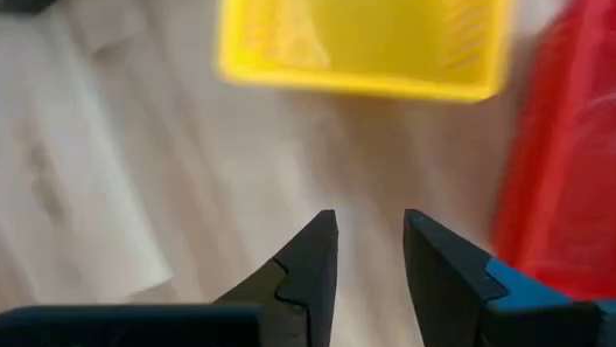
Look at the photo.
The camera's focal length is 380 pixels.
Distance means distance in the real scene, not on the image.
Distance (pixel (607, 233), pixel (77, 172)):
312 mm
pixel (317, 124) camera depth:
217 mm
measured depth of pixel (477, 344):
61 mm
measured depth of pixel (517, 234):
175 mm
less depth (pixel (77, 172) vs pixel (607, 233)):
Pixel (607, 233)
range to pixel (373, 41):
208 mm
